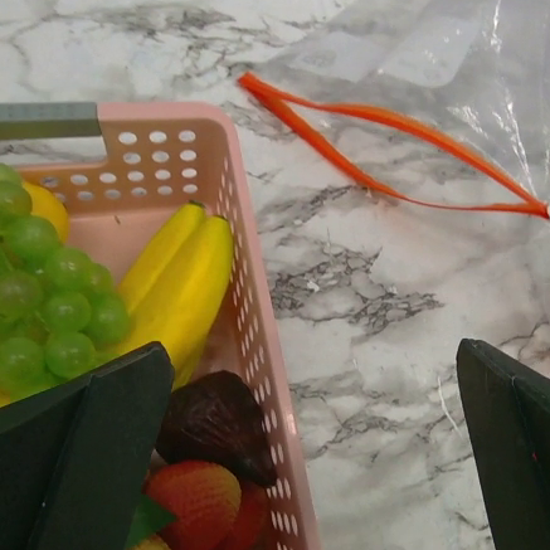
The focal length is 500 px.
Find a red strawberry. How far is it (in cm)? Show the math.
Position in the image: (199, 491)
Endpoints: (184, 462), (212, 548)
Apparent span = √((212 − 184)² + (548 − 462)²) = 90 px
Physical span ≈ 3.4 cm
Distance = focal length × physical span ÷ apparent span = 500 × 3.4 ÷ 90 = 18.9 cm
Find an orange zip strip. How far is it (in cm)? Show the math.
Position in the image: (272, 97)
Endpoints: (270, 110), (546, 209)
Apparent span = √((546 − 270)² + (209 − 110)²) = 293 px
Physical span ≈ 20.6 cm
Distance = focal length × physical span ÷ apparent span = 500 × 20.6 ÷ 293 = 35.2 cm
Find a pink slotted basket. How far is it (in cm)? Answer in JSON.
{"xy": [171, 151], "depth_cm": 26.6}
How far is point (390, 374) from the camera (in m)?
0.313
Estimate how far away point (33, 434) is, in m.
0.081
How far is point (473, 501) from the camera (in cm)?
29.7
